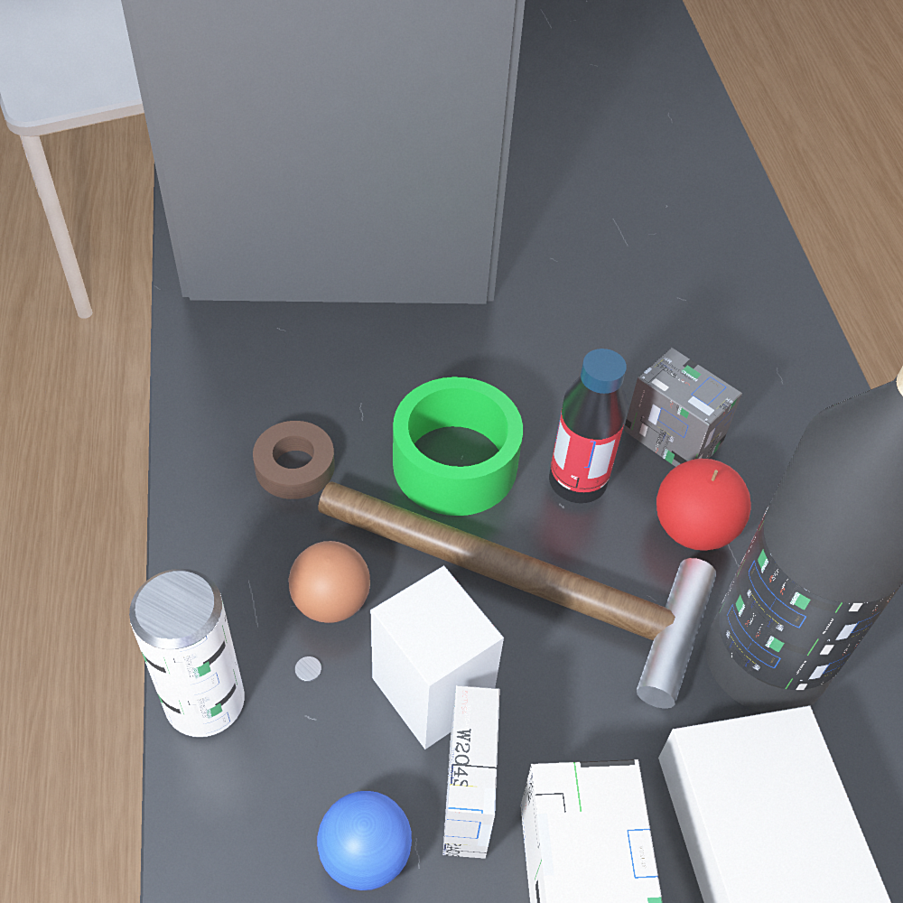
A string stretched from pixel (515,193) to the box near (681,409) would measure 13.5 inches.
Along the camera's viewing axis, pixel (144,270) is 89.9 inches out.
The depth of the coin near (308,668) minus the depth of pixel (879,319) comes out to -60.0 inches.
